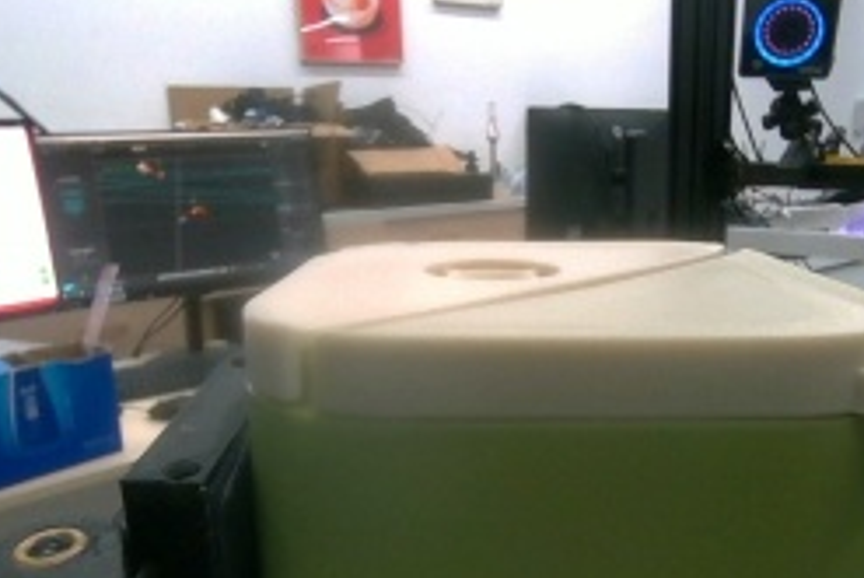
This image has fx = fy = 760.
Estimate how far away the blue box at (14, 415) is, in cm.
108.6
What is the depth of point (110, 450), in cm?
115.2
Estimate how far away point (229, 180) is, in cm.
152.9
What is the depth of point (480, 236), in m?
3.064
